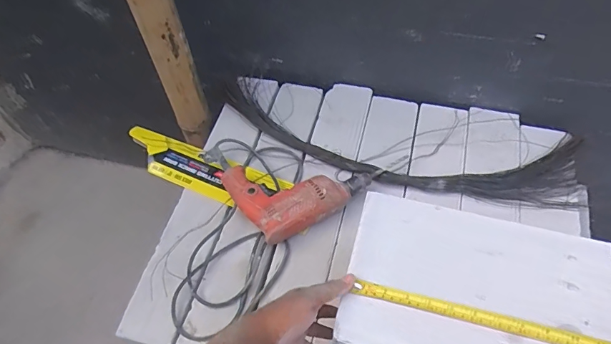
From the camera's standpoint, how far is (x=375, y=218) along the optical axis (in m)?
0.548

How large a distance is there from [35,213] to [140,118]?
65.7 centimetres

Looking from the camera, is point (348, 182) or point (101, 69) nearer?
point (348, 182)

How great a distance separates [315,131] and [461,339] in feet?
1.652

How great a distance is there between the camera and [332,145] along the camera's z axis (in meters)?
0.859

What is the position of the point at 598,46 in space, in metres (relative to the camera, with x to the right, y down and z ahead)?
(0.508, -0.216, 0.750)

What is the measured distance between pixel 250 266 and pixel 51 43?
0.771 m

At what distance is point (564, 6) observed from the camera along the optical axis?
2.339ft

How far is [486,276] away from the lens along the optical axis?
0.506 meters

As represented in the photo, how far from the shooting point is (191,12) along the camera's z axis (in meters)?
0.809

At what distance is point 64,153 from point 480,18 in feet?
4.784

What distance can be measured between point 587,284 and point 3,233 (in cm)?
170.8

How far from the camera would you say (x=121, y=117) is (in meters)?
1.246

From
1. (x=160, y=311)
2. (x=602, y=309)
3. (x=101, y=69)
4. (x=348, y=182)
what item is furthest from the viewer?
(x=101, y=69)

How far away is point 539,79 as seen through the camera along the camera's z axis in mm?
808

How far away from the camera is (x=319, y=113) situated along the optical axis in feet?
2.952

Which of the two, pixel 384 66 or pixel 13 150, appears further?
pixel 13 150

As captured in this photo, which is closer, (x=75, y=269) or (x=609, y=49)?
(x=609, y=49)

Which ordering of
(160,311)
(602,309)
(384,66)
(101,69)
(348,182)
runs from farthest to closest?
1. (101,69)
2. (384,66)
3. (348,182)
4. (160,311)
5. (602,309)

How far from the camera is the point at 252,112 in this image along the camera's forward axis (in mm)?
890

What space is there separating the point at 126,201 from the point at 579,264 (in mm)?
1433

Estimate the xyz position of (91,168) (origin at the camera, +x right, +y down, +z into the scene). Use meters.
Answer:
(-0.791, -0.015, 1.597)

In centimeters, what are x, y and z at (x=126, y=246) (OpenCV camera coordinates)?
(-65.5, 27.2, 158.8)
